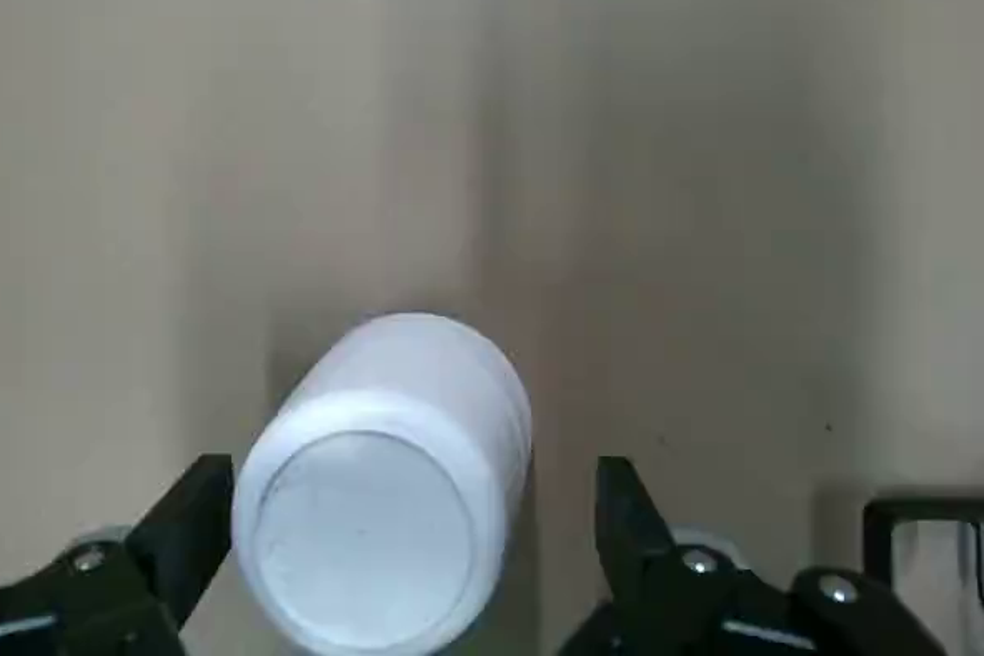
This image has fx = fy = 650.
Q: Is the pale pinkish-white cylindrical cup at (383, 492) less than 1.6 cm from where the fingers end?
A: No
